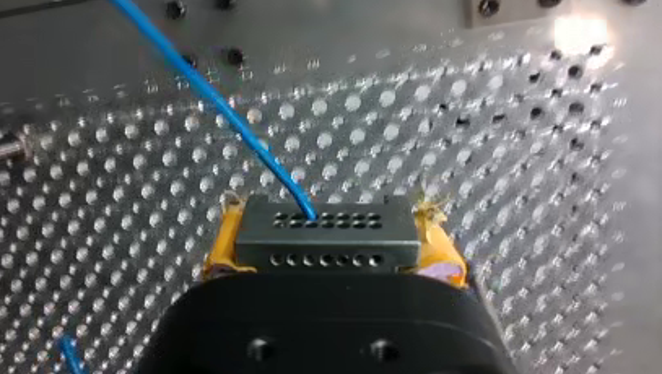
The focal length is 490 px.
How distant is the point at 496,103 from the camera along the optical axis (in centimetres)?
27.7

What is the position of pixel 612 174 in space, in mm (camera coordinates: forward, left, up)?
(280, -160, 7)

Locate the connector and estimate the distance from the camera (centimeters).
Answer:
[322, 230], 11.6 centimeters

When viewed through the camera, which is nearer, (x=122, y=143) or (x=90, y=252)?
(x=122, y=143)

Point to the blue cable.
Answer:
(228,116)

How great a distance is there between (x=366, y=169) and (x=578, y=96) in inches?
4.85

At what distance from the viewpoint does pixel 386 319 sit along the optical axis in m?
0.08

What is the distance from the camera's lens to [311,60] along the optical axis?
11.13 inches

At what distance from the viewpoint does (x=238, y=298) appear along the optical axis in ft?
0.27

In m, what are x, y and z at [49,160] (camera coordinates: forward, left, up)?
(0.321, 0.186, 0.018)

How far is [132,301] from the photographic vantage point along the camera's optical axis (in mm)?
345

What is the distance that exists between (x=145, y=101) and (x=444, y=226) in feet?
0.66

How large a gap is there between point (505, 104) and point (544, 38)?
0.04 m

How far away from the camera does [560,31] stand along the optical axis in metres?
0.26

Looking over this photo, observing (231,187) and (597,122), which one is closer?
(597,122)

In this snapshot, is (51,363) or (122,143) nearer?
(122,143)

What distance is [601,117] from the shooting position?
10.73 inches

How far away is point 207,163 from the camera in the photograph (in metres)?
0.31

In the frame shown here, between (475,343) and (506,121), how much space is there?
0.23 metres
